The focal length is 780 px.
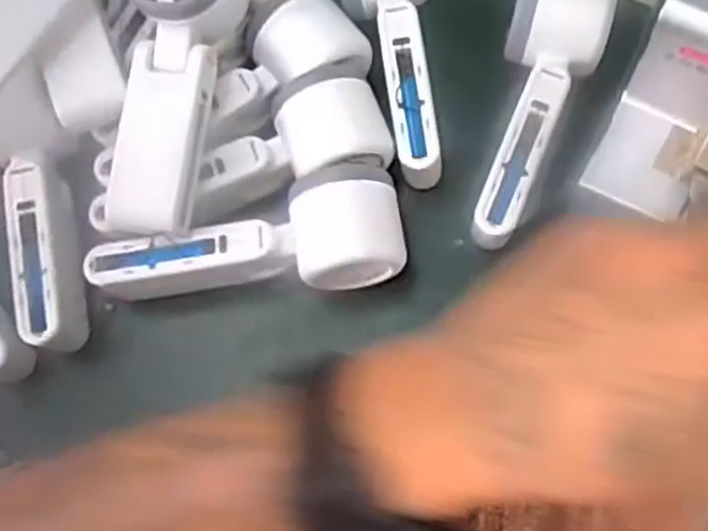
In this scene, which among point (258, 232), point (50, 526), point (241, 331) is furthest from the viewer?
point (241, 331)

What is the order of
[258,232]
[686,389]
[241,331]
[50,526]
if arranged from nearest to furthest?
[686,389] → [50,526] → [258,232] → [241,331]

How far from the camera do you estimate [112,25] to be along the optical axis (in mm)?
451

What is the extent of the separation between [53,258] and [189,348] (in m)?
0.090

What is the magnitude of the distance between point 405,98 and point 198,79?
111mm

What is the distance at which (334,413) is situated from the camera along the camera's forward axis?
252 millimetres

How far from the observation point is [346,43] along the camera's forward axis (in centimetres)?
43.9

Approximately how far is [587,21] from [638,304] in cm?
25.1

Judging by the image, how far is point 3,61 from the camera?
41.0cm

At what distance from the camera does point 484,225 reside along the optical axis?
15.89 inches

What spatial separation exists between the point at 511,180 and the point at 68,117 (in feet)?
0.771

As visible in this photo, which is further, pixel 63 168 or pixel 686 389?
pixel 63 168

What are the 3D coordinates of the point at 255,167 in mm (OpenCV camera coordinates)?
(-52, -52, 419)

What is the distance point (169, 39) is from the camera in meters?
0.413

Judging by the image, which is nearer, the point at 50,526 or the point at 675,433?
the point at 675,433

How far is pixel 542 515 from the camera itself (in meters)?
0.356

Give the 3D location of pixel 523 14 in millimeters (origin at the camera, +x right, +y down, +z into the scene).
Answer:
(93, -138, 418)

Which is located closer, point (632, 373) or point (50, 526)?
point (632, 373)

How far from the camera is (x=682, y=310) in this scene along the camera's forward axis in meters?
0.218

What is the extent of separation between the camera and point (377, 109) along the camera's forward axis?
43.1cm

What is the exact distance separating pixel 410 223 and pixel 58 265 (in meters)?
0.191

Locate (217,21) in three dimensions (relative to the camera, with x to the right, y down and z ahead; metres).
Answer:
(-0.075, -0.134, 0.432)

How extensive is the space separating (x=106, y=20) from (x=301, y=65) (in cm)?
11.4
